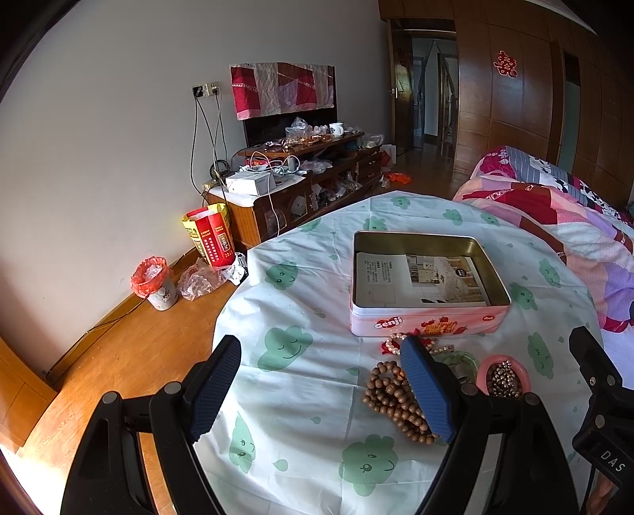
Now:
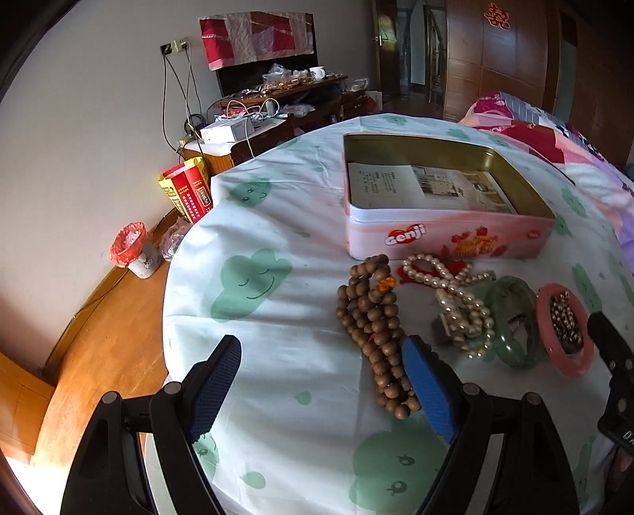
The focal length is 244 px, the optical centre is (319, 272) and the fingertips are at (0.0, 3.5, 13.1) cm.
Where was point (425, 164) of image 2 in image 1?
[418, 253]
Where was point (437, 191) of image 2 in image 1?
[422, 279]
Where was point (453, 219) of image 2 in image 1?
[422, 313]
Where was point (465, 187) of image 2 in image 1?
[447, 274]
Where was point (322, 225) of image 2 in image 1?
[334, 308]
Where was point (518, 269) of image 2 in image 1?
[474, 342]
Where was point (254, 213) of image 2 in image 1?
[286, 295]
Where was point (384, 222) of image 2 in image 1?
[374, 315]
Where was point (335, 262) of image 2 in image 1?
[342, 337]
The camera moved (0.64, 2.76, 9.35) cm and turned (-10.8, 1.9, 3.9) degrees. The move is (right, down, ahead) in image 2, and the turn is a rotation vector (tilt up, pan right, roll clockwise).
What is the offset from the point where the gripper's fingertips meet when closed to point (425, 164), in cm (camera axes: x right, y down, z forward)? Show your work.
Match in image 1: (418, 253)
Lens distortion: too large to triangulate
Estimated depth: about 26.6 cm
Right of the camera: about 13.4 cm
Down from the camera: about -13.6 cm
From the fingertips = (right, down, depth) - fingertips = (13.4, -13.6, 26.6) - (0.0, 3.5, 13.1) = (13.4, -17.1, 13.5) cm
If I closed now, would that point be between the fingertips? no
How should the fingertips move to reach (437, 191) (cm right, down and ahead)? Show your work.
Match in image 1: (422, 279)
Lens distortion: too large to triangulate
Estimated depth: about 23.6 cm
Right of the camera: about 13.0 cm
Down from the camera: about -9.0 cm
From the fingertips = (right, down, depth) - fingertips = (13.0, -9.0, 23.6) - (0.0, 3.5, 13.1) = (13.0, -12.5, 10.5) cm
If I closed now, would that point be between the fingertips? no
